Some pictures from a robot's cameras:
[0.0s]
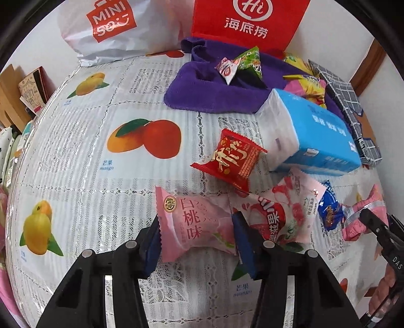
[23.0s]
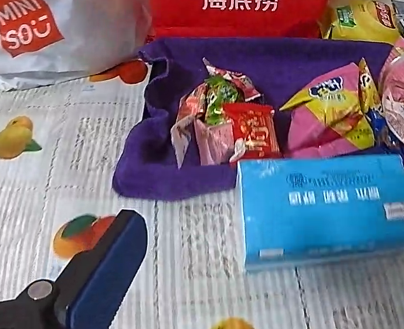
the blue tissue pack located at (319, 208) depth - 27.2 cm
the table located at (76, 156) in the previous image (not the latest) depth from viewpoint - 13.4 cm
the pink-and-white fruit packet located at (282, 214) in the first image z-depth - 11.3 cm
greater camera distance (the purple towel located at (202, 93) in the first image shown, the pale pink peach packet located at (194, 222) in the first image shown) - the purple towel
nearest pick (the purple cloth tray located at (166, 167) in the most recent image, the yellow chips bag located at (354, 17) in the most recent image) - the purple cloth tray
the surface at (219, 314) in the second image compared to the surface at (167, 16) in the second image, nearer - the surface at (219, 314) in the second image
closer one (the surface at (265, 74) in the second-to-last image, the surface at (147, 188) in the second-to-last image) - the surface at (147, 188) in the second-to-last image
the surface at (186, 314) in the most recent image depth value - 28.7 cm
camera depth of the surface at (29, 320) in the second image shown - 7.1 cm
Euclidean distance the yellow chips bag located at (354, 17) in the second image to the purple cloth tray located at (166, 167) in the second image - 35.0 cm
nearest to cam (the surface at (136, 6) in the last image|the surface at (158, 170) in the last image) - the surface at (158, 170) in the last image
